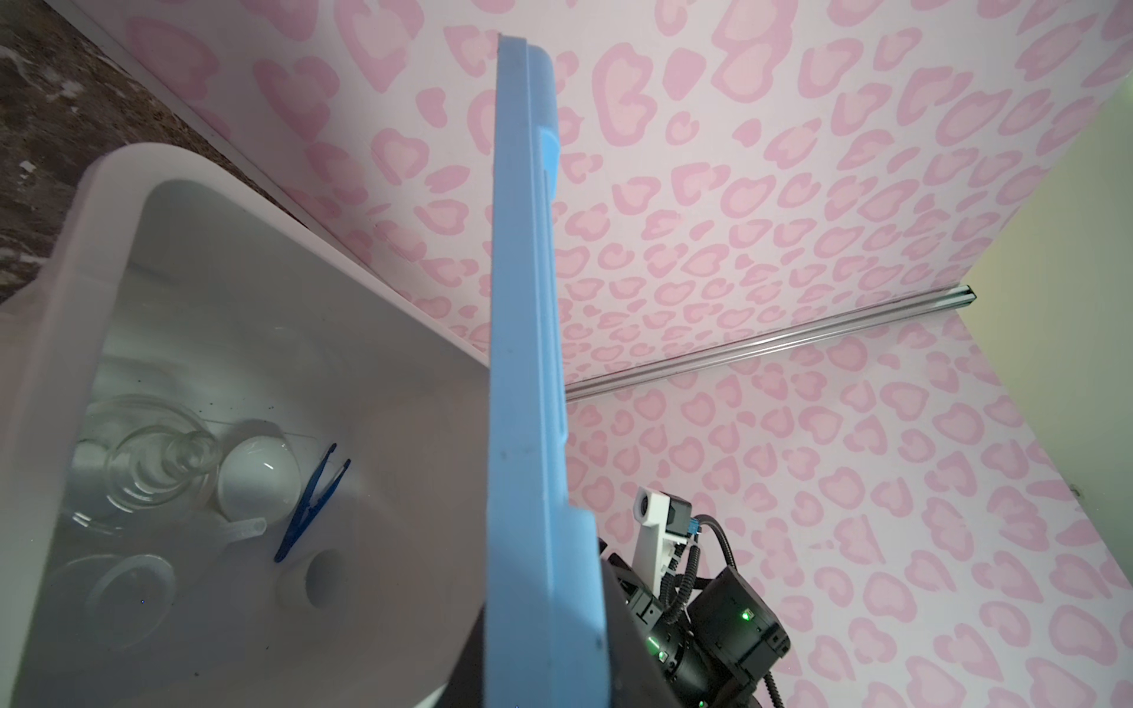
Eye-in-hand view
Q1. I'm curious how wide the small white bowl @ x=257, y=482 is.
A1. Somewhere near 66 millimetres.

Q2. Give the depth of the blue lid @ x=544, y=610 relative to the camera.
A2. That's 60 millimetres.

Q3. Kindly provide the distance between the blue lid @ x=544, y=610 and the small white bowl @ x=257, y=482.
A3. The distance is about 359 millimetres.

